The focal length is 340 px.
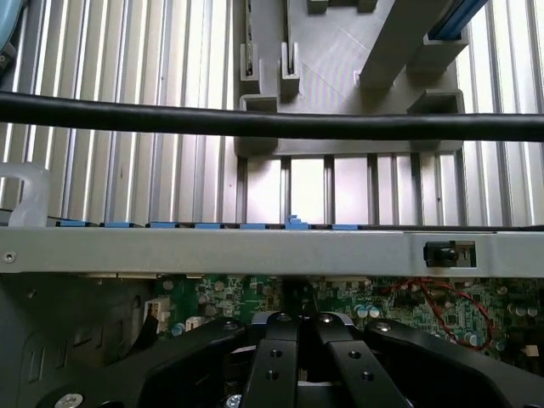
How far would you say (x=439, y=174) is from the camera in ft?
0.994

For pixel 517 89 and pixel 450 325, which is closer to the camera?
pixel 450 325

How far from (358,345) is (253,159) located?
231 millimetres

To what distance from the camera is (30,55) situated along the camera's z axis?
12.72 inches

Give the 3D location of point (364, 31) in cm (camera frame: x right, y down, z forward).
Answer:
(8.9, -16.8, 31.7)

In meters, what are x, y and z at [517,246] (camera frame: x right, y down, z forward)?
(0.092, 0.014, 0.123)

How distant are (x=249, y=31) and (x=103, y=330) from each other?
268 millimetres

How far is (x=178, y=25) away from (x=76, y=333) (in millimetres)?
288

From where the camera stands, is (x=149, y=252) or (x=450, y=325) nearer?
(x=149, y=252)

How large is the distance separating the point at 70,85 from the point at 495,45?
41.2cm

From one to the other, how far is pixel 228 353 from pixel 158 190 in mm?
227

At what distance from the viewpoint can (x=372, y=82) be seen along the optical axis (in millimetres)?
301

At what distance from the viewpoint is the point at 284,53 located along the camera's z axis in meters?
0.289

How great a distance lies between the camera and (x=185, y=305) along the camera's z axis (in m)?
0.269

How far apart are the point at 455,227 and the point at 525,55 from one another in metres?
0.192

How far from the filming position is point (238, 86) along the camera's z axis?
314 mm

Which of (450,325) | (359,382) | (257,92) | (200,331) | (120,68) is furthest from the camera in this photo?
(120,68)

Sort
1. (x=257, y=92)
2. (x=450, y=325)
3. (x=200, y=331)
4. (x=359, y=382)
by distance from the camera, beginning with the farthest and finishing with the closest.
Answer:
(x=257, y=92) > (x=450, y=325) > (x=200, y=331) > (x=359, y=382)

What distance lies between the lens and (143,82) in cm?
31.7

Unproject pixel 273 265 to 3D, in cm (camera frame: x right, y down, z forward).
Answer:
(0.1, 2.1, 12.3)

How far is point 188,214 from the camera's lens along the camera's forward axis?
29.9 centimetres

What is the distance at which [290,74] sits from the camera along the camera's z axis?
287 mm

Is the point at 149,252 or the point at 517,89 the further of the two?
the point at 517,89
